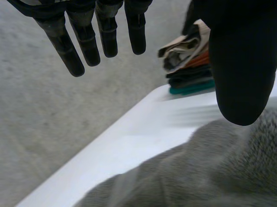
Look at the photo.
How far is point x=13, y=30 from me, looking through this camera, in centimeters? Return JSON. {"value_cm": 54.4}
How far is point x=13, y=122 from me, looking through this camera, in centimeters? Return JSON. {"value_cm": 51.2}
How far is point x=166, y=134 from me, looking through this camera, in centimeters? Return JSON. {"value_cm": 41.0}
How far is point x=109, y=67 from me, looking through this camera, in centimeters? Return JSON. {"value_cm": 76.3}
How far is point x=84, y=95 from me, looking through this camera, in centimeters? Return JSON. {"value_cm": 67.1}
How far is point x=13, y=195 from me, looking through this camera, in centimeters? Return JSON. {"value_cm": 49.0}
